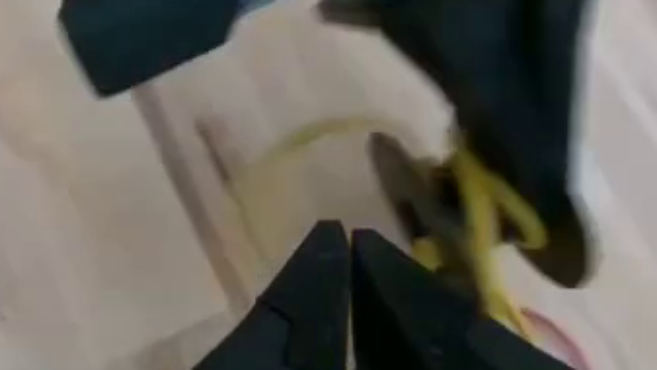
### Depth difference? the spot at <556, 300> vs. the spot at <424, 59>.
9.8 cm.

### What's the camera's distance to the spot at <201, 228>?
21.1 cm.

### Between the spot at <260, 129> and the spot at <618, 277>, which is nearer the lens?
The spot at <260, 129>.

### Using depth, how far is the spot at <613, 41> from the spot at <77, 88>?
25.6 cm.

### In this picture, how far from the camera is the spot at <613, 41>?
32.0 cm.

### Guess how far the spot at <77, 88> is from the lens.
21.2 cm.

